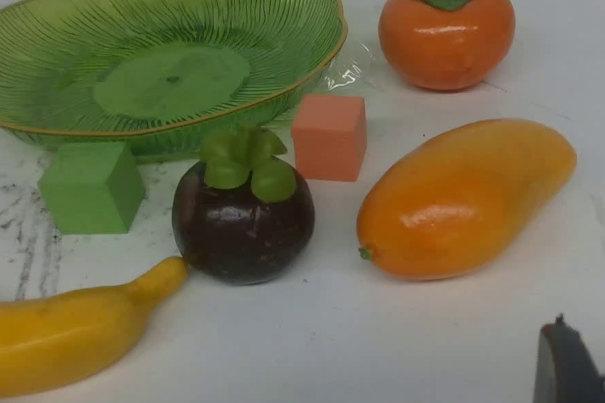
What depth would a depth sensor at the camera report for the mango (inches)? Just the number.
11
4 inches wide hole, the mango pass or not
yep
